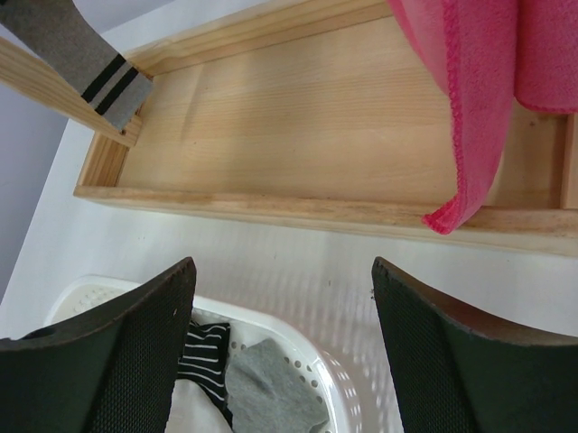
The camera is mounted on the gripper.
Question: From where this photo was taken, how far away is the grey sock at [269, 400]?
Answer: Approx. 28.4 cm.

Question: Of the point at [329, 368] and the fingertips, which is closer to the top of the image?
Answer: The fingertips.

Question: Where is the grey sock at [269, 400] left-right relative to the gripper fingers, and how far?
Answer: 1.3 cm left.

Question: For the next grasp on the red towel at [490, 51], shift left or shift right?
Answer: Right.

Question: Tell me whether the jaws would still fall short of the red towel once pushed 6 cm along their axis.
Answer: No.

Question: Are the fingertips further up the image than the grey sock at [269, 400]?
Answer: Yes.

